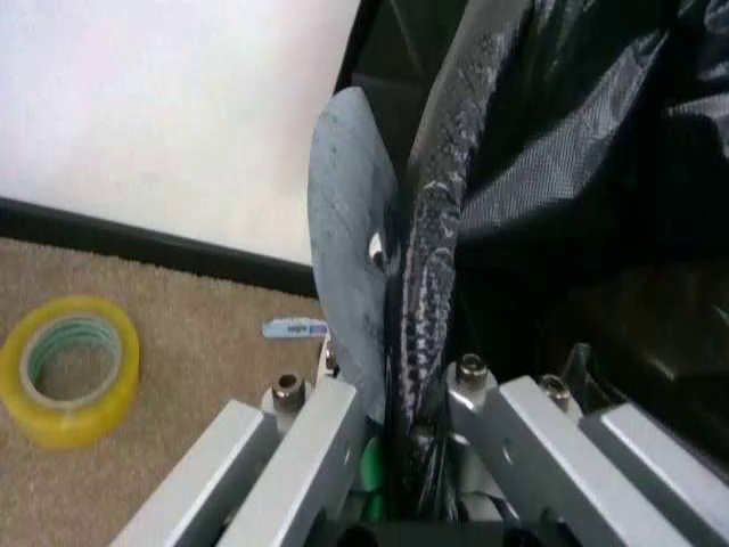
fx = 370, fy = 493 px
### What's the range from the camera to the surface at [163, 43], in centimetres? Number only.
34.3

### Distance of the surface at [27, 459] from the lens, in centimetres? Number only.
36.8

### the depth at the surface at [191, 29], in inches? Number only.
13.4

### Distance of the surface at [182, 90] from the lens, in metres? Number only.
0.377

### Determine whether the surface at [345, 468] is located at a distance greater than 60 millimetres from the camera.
Yes

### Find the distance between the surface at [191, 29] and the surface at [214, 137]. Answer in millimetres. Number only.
98

